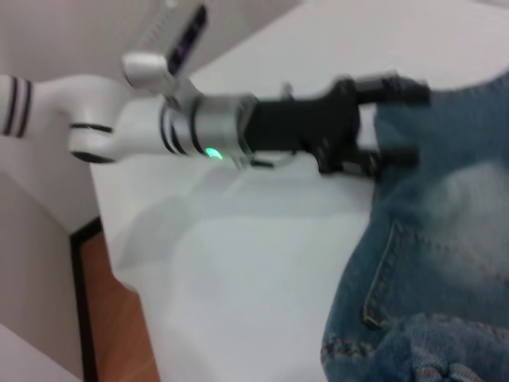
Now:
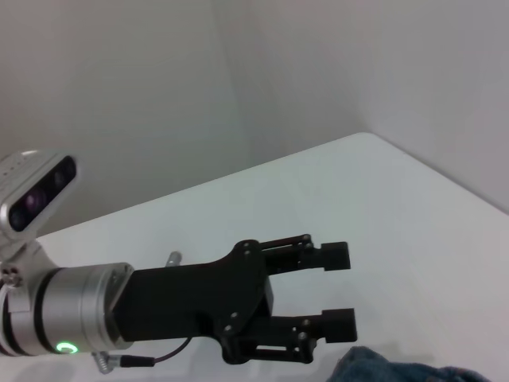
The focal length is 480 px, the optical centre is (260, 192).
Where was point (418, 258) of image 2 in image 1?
[408, 57]
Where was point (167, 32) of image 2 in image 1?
out of view
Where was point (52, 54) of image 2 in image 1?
out of view
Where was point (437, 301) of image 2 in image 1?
[423, 77]
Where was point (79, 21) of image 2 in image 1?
out of view
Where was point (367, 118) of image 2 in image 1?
out of view
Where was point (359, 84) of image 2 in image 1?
out of view
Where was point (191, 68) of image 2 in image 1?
out of view
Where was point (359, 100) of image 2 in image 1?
out of view
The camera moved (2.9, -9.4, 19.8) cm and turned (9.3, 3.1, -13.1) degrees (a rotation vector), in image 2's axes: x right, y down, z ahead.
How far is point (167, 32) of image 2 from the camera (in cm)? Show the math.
Match in image 1: out of view, so can't triangulate
Depth ≈ 114.9 cm
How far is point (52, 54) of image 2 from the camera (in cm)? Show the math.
Match in image 1: out of view, so can't triangulate
Depth ≈ 120.2 cm
